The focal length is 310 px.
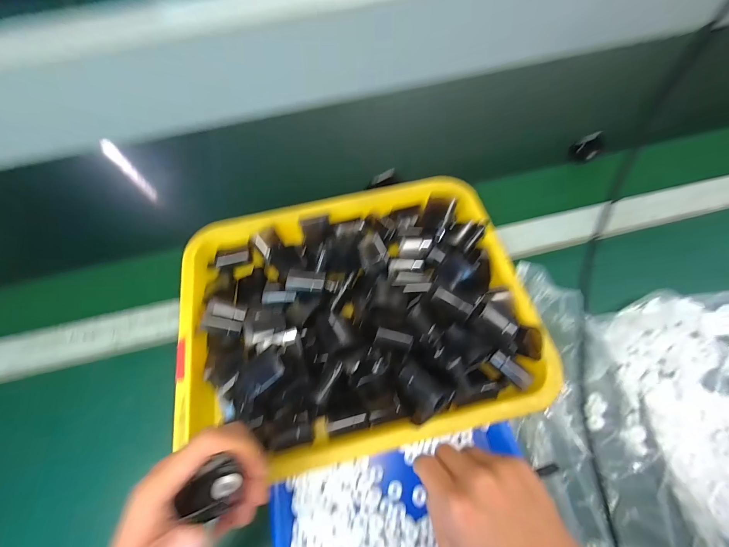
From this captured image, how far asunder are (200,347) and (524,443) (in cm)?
36.8

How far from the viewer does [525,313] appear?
334 mm

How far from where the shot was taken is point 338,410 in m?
0.30

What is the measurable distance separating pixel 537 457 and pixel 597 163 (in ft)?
1.54

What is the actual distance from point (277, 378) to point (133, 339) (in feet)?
0.88

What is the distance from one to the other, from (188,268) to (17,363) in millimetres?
265

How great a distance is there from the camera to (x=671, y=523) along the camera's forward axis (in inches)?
11.59

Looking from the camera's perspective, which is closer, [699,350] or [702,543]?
[702,543]

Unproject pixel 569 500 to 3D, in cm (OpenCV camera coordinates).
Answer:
(20.0, 22.2, 30.3)

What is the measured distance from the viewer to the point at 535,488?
0.23m

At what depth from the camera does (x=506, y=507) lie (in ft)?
0.71

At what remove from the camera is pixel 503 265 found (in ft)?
1.19

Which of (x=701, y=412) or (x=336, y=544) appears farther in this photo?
(x=701, y=412)

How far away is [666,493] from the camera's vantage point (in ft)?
0.99

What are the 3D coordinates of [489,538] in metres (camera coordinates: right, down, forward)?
(0.084, 0.178, 0.208)

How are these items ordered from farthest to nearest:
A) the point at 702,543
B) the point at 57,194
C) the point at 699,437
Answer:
the point at 57,194
the point at 699,437
the point at 702,543

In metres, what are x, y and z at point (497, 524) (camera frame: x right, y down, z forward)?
(0.090, 0.170, 0.210)

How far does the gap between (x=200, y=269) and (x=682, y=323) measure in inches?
23.48

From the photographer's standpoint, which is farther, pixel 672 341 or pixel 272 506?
pixel 672 341

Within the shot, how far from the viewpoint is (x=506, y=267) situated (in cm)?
36.3

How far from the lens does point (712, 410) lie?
335 millimetres

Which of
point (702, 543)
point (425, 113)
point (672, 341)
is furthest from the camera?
point (425, 113)

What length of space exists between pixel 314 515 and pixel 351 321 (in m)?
0.19
